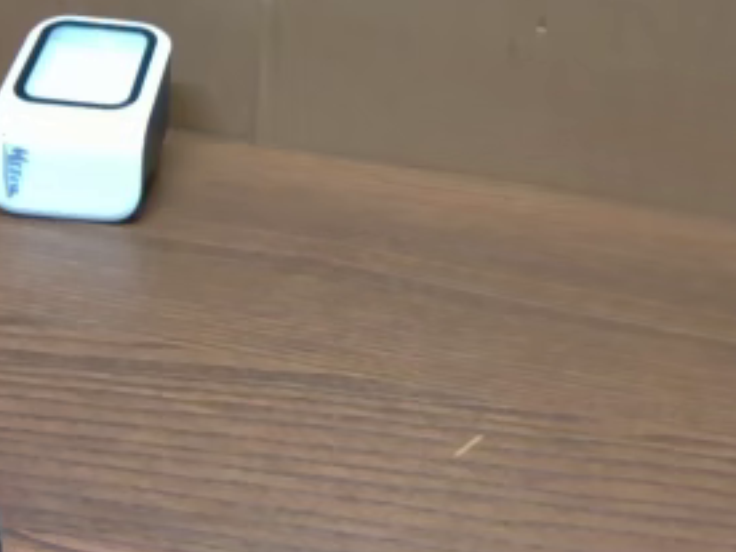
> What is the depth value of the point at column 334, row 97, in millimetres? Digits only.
625
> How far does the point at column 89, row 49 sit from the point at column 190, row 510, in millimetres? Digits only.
320
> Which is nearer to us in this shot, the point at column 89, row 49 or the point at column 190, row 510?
point at column 190, row 510
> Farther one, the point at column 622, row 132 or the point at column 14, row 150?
point at column 622, row 132
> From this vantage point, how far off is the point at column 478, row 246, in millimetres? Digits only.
544
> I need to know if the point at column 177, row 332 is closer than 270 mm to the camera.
no
